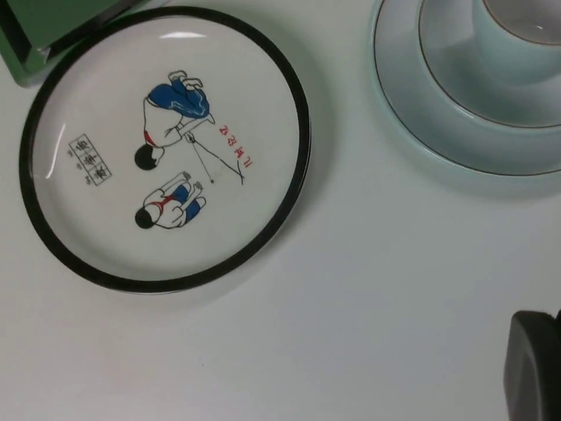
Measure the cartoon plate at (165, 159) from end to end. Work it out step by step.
Physical size ≈ 19.0 cm
Endpoints: (37, 231), (292, 71)
Size in pixels = sqrt((292 - 37)^2 + (231 - 71)^2) = 301 px
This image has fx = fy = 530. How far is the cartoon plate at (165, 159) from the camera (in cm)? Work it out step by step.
Depth = focal length * physical size / size in pixels = 530 * 19.0 / 301 = 33.5 cm
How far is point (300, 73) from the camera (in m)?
0.369
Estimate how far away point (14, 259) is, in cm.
35.5
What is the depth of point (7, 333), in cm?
34.4
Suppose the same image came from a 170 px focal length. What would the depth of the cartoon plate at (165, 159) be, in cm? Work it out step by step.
Depth = focal length * physical size / size in pixels = 170 * 19.0 / 301 = 10.7 cm
